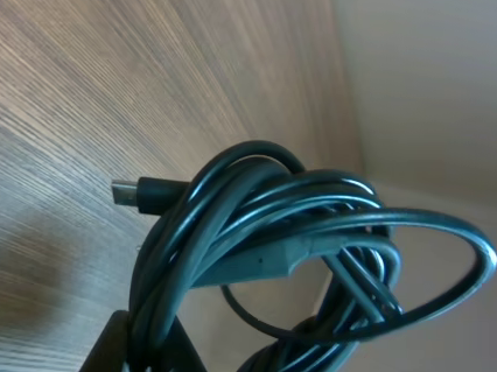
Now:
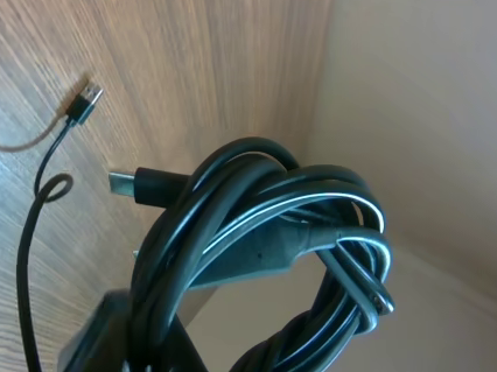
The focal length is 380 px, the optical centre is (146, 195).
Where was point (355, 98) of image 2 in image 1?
[392, 83]
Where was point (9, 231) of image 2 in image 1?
[99, 315]
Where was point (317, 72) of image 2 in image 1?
[344, 72]
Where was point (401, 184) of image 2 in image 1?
[479, 150]
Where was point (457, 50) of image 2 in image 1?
[484, 10]
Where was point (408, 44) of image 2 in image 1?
[428, 20]
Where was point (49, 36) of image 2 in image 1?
[88, 152]
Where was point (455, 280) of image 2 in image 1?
out of view
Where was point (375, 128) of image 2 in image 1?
[425, 105]
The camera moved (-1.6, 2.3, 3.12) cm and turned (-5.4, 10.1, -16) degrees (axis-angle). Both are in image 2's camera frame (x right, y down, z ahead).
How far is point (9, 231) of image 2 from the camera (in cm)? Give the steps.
Match in image 1: (99, 315)
Lens distortion: small
Without the rotation = (99, 315) rotated by (5.4, -10.1, 16) degrees = (4, 254)
Disparity in y = 254 − 231 = 23 px
Pixels from centre = 254 − 195 = 59 px
Depth = (focal length × move down − pixels from centre × move ahead) / disparity = (380 × 2.3 − 59 × 3.12) / 23 = (874 − 184.08) / 23 = 689.92 / 23 = 30.0 cm
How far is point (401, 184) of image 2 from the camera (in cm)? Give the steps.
Match in image 1: (479, 150)
Lens distortion: too large to triangulate
Depth ≈ 70.9 cm
